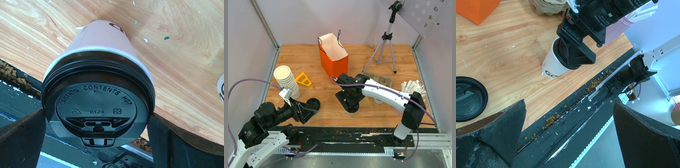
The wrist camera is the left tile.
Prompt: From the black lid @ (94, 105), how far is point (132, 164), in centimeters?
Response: Roughly 30.5 centimeters.

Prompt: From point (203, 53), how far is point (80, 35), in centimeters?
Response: Roughly 16.6 centimeters.

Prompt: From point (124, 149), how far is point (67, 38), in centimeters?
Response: Roughly 24.1 centimeters.

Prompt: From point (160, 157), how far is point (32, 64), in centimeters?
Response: Roughly 21.1 centimeters.

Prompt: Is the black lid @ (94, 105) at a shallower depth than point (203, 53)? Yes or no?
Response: Yes.

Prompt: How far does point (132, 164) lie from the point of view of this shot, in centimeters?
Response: Roughly 38.4 centimeters.

